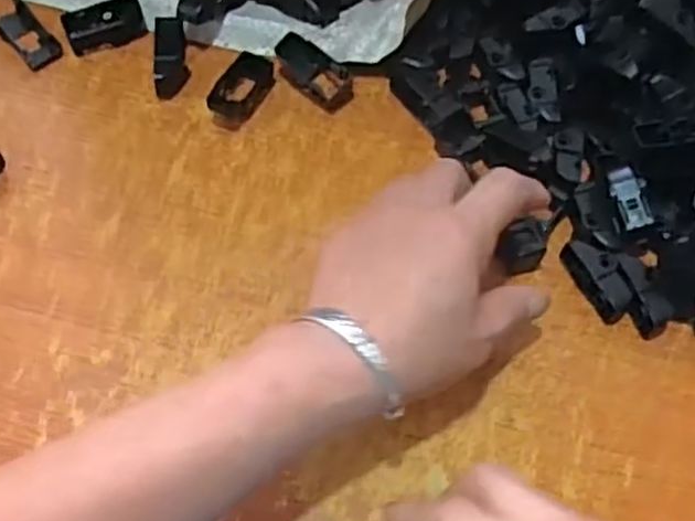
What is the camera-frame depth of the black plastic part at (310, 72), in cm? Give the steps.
Edges: (276, 45), (350, 99)
Real span across the view ≈ 5.7 cm
Span in pixels = √((350 − 276)² + (99 − 45)²) = 92 px
Focal length ≈ 780 px
Depth = focal length × real span / span in pixels = 780 × 5.7 / 92 = 48.3 cm
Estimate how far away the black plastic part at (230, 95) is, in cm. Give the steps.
Edges: (264, 57), (219, 119)
Real span across the view ≈ 4.7 cm
Span in pixels = √((264 − 219)² + (119 − 57)²) = 77 px
Depth = focal length × real span / span in pixels = 780 × 4.7 / 77 = 47.6 cm
